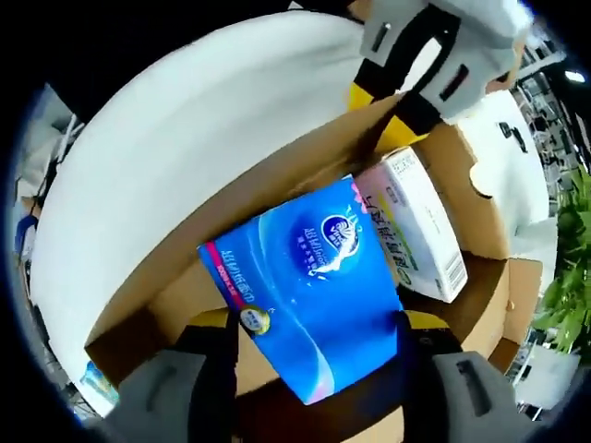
**Question:** farther from camera: the point at (x=162, y=209) than the point at (x=381, y=344)?
**Answer:** yep

**Question:** What's the camera's distance to the point at (x=435, y=201)? A rough figure will do.
**Answer:** approx. 0.11 meters

**Question:** camera to the point at (x=279, y=146) distance pls
A rough figure will do.
**Answer:** approx. 0.16 meters

**Question:** What depth would a depth sensor at the camera report for the point at (x=188, y=209)? A rough figure will do.
**Answer:** approx. 0.14 meters

**Question:** Give the range difference of the point at (x=251, y=94) relative to the point at (x=471, y=219). A rough figure will do.
**Answer:** approx. 0.04 meters

**Question:** Give the 3D distance separating the point at (x=188, y=209) and the point at (x=471, y=219). A rough figure will do.
**Answer:** approx. 0.23 meters

